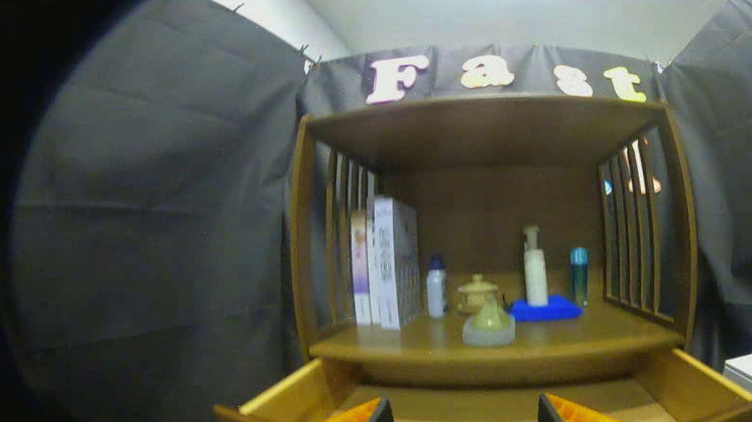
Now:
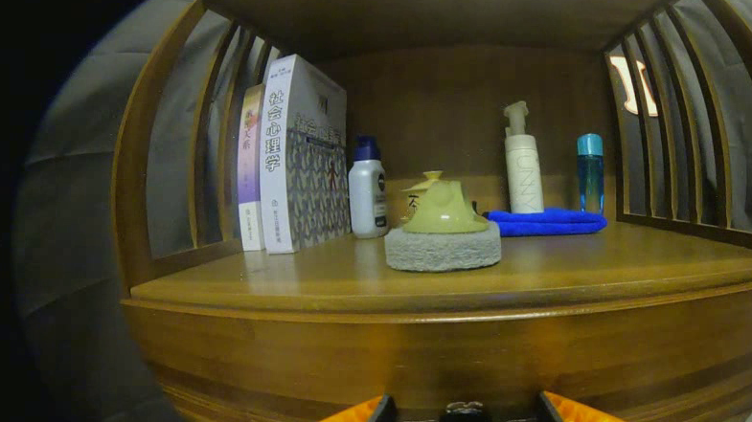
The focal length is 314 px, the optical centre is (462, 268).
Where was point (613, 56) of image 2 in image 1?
[603, 171]
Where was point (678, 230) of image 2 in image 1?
[632, 311]
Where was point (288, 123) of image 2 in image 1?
[394, 252]
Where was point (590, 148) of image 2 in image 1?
[578, 259]
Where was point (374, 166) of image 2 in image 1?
[442, 275]
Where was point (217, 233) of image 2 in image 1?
[345, 313]
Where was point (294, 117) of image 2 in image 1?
[395, 246]
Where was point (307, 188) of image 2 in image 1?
[403, 289]
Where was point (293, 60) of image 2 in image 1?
[390, 203]
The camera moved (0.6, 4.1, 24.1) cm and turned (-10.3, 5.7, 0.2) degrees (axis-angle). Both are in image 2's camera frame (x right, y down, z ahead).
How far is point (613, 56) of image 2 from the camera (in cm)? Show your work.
Same point in image 1: (603, 171)
Lens distortion: too large to triangulate
Depth by eye ≈ 35.4 cm
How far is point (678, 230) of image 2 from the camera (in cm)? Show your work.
Same point in image 1: (632, 311)
Lens distortion: too large to triangulate
Depth by eye ≈ 30.2 cm
